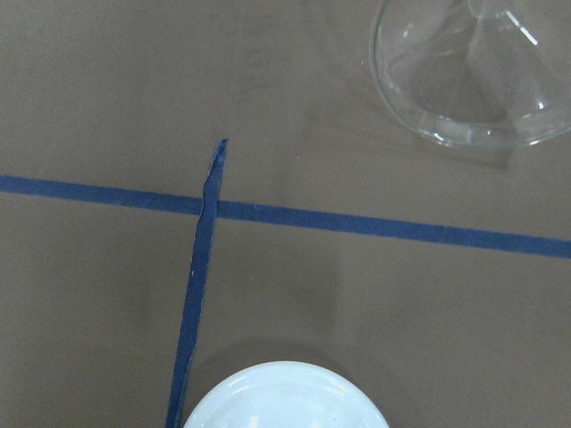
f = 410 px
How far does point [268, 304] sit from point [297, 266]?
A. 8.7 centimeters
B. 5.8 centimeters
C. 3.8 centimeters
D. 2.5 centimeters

D

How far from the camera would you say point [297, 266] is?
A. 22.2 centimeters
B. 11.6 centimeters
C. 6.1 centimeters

A

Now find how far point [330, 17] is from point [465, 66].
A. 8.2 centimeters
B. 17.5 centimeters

A

